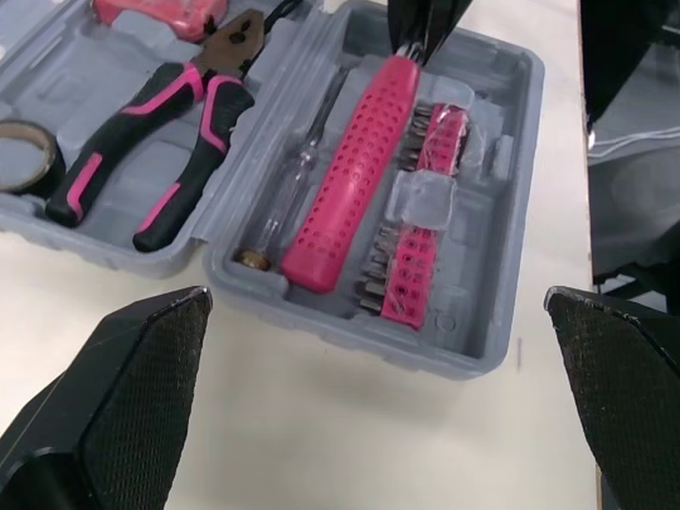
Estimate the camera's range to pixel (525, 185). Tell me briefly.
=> 232 mm.
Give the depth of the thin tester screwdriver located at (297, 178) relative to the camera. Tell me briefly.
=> Looks like 228 mm.
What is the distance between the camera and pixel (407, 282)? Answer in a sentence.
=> That's 198 mm.
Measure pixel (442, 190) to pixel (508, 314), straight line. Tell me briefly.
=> approx 65 mm
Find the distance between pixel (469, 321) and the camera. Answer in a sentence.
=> I'd say 205 mm.
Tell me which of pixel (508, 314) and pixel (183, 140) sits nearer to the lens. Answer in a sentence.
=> Pixel (508, 314) is nearer.
